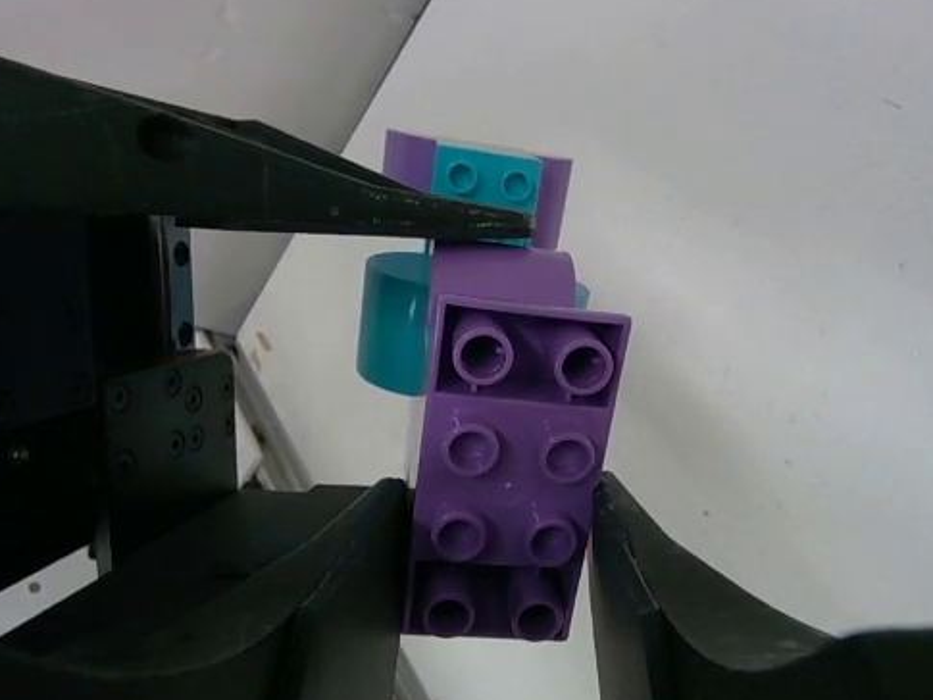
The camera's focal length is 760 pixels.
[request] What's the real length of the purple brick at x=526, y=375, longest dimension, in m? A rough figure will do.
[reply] 0.06 m.
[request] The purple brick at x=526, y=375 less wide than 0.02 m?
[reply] No.
